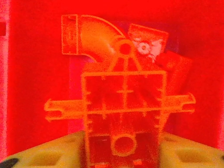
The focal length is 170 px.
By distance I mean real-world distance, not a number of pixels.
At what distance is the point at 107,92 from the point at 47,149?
3.5 cm

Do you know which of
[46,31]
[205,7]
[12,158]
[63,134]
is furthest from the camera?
[63,134]

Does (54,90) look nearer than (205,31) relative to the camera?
No

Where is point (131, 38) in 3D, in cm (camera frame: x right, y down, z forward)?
(1.5, -3.5, 13.3)

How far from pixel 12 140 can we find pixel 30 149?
29 millimetres

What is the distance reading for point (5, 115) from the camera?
0.090 m

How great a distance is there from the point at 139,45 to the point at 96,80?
0.072 metres

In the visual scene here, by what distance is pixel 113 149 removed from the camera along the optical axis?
0.250 feet

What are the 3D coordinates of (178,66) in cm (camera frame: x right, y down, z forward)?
(4.4, -1.2, 11.2)

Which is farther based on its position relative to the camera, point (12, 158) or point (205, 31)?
point (205, 31)

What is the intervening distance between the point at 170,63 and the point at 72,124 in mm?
104

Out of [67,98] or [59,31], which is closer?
[59,31]

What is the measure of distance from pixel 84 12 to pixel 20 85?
0.067 metres

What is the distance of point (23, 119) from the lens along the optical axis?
4.05 inches

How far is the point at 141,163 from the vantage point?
0.284 feet

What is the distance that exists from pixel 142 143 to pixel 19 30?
87 millimetres

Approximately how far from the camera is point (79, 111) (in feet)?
0.246

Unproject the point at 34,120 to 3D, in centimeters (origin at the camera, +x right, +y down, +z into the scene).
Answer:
(-5.0, 2.3, 11.3)

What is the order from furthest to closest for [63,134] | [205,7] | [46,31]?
[63,134]
[46,31]
[205,7]

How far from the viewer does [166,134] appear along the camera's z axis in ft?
0.277

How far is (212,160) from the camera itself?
0.204ft

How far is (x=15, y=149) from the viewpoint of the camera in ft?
0.320

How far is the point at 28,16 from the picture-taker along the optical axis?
9.6 cm
